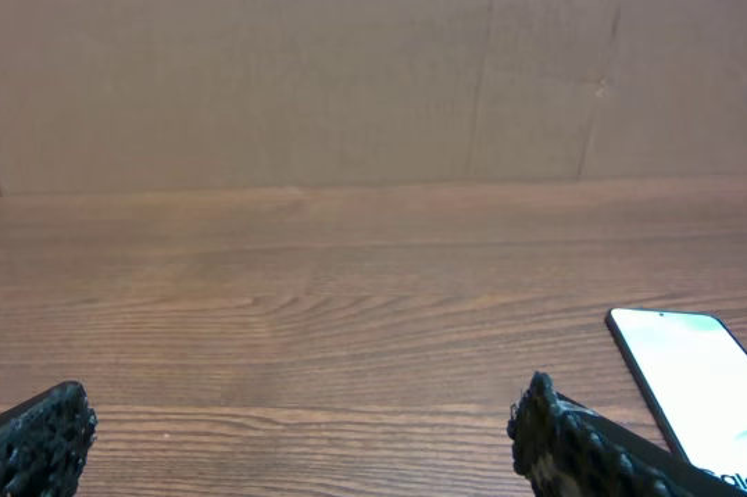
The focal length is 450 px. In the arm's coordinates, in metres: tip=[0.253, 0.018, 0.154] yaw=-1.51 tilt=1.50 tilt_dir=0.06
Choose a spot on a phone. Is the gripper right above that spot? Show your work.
Phone: at (690, 364)
Where the gripper would land: below the picture
Gap right in the picture: about 0.252 m
Gap up in the picture: about 0.157 m
Picture right, in the arm's axes = (cos(yaw), sin(yaw)) = (cos(-1.51), sin(-1.51)) = (0.061, -0.998)
Picture up, in the arm's axes = (-sin(yaw), cos(yaw)) = (0.998, 0.061)
Move = gap right * picture right + gap up * picture up = 0.252 * (0.061, -0.998) + 0.157 * (0.998, 0.061) = (0.172, -0.242) m
Target = tip + move = (0.253, 0.018) + (0.172, -0.242) = (0.425, -0.224) m
Distance to move = sqrt(0.172^2 + (-0.242)^2) = 0.297 m
Lined up (within 0.02 m)? 0.297 >= 0.02, so no
